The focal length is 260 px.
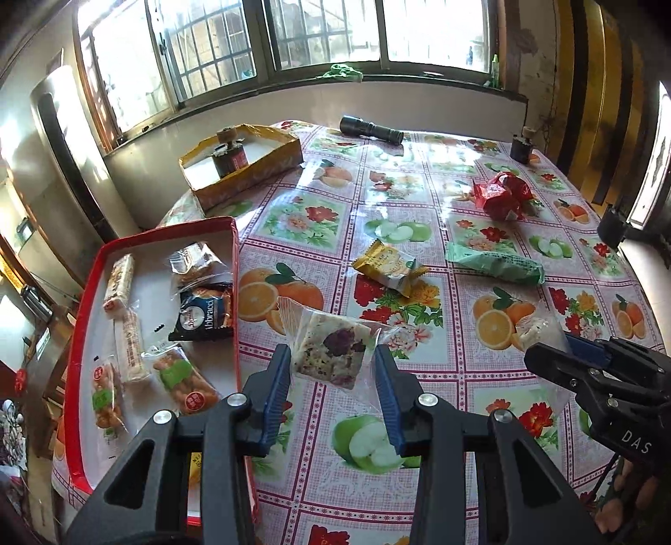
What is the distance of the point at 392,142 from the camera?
0.52 meters

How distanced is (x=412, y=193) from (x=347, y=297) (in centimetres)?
22.1

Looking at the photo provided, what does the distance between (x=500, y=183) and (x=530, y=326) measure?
321 mm

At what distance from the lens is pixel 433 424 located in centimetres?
6.7

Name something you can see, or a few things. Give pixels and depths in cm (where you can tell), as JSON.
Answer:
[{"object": "green packet", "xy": [495, 264], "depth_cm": 24.7}, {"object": "yellow packet", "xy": [388, 264], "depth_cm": 26.7}, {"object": "red tray", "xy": [86, 302]}]

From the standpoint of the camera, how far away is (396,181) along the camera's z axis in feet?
1.33

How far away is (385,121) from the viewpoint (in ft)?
3.52

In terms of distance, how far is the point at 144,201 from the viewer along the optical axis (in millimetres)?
1530

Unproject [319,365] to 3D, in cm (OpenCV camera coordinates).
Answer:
(-0.6, 3.9, 11.9)

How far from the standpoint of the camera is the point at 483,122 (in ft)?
3.18

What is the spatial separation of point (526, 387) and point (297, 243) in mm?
292

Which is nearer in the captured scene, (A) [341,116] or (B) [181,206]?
(B) [181,206]

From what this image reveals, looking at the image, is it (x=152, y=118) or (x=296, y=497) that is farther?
(x=152, y=118)

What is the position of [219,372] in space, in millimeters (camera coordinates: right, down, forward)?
(-96, 75, 195)

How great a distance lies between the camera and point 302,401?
19.9 centimetres

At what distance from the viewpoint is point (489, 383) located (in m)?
0.19

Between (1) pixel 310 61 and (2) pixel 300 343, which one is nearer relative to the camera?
(2) pixel 300 343

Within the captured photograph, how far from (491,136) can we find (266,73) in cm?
125.3
